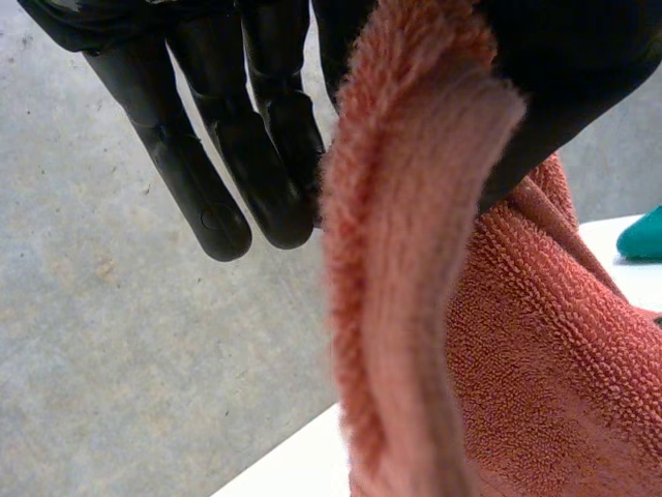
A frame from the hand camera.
depth of the spot at (x=52, y=195): 62.4cm
depth of the spot at (x=60, y=106): 63.4cm
depth of the spot at (x=120, y=474): 63.1cm
depth of the spot at (x=8, y=247): 60.2cm
